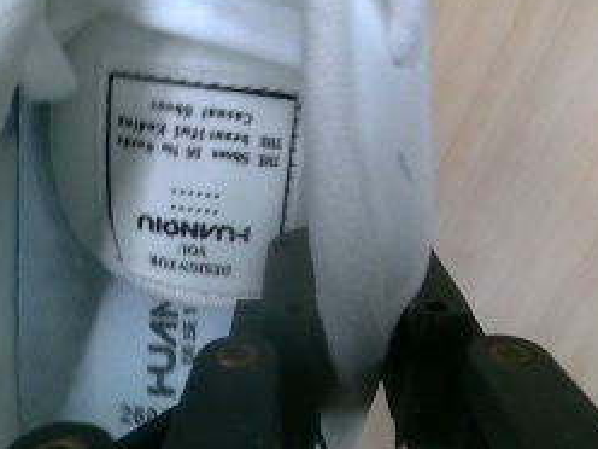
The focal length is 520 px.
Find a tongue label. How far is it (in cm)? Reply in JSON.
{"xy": [198, 160], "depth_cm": 12.1}
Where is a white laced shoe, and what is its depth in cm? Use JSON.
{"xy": [153, 105], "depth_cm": 11.8}
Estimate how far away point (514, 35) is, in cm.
16.0
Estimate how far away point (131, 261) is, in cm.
13.2
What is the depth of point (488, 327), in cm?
17.2
